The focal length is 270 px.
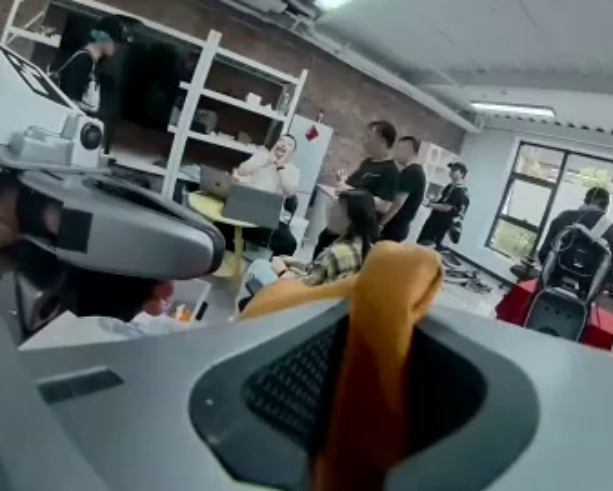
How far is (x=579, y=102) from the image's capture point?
196.6 cm

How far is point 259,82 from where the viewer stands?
2981mm

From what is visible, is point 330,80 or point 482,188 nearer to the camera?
point 330,80

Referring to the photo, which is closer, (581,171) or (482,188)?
(581,171)

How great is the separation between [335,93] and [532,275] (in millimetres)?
4185

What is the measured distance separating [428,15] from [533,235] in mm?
3985

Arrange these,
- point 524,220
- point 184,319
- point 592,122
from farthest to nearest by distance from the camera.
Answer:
point 524,220 → point 592,122 → point 184,319

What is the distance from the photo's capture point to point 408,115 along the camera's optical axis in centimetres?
392.5

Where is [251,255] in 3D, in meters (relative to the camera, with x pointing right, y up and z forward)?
(-0.461, -0.090, 2.437)

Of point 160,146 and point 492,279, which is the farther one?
point 492,279

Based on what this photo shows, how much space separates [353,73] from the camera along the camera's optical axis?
3.314 m

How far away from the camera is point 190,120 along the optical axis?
2408mm

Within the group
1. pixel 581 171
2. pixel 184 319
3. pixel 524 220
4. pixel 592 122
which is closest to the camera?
pixel 184 319

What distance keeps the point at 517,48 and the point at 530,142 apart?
2715 millimetres

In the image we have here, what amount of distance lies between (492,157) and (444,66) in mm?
2276

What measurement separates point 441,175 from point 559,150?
86.39 inches

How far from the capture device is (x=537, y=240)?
3.651m

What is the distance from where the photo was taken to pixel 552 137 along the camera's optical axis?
315.6cm

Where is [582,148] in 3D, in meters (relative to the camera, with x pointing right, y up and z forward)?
(4.323, 1.271, 2.746)

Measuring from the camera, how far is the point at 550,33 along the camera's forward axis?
1.197 m

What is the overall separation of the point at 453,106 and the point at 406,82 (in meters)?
1.309

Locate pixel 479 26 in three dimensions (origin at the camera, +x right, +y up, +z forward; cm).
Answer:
(152.3, 196.3, 162.5)

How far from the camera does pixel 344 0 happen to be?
1583mm
